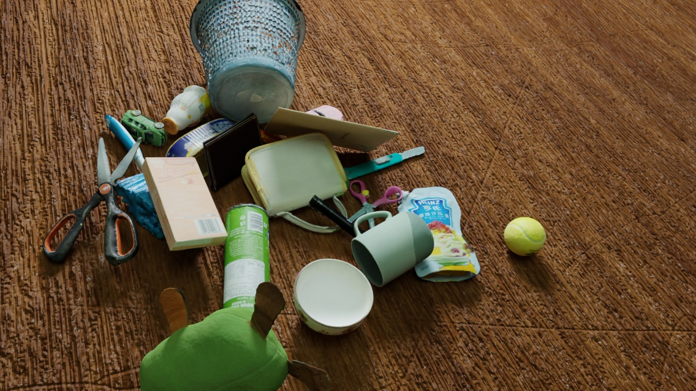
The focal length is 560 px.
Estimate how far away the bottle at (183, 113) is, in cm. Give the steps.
Edge pixels: (164, 129), (207, 91)
Real size: about 10.5 cm
Size in pixels = sqrt((207 - 164)^2 + (129 - 91)^2) = 57 px
Distance = focal length * real size / size in pixels = 560 * 10.5 / 57 = 103.2 cm
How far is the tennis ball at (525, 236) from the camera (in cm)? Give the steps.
Edge pixels: (503, 235), (546, 235)
Real size: about 7.2 cm
Size in pixels = 546 - 503 = 43 px
Distance = focal length * real size / size in pixels = 560 * 7.2 / 43 = 93.8 cm
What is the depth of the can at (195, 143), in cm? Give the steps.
Edge pixels: (231, 121), (203, 175)
Real size: about 10.6 cm
Size in pixels = sqrt((231 - 203)^2 + (175 - 121)^2) = 61 px
Distance = focal length * real size / size in pixels = 560 * 10.6 / 61 = 97.3 cm
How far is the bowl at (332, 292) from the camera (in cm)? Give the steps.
Edge pixels: (292, 297), (373, 296)
Real size: about 11.6 cm
Size in pixels = sqrt((373 - 292)^2 + (297 - 296)^2) = 81 px
Distance = focal length * real size / size in pixels = 560 * 11.6 / 81 = 80.2 cm
